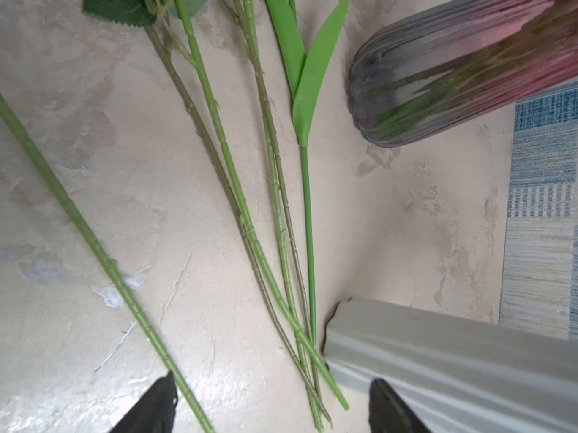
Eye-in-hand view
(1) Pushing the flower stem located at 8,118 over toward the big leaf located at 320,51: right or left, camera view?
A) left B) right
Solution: B
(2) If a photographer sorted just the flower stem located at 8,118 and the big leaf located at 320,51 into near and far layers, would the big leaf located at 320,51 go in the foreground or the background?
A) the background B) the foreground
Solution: A
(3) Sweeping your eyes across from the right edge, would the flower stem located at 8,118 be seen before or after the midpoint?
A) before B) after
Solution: B
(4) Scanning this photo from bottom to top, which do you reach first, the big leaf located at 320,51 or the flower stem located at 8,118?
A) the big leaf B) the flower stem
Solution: B
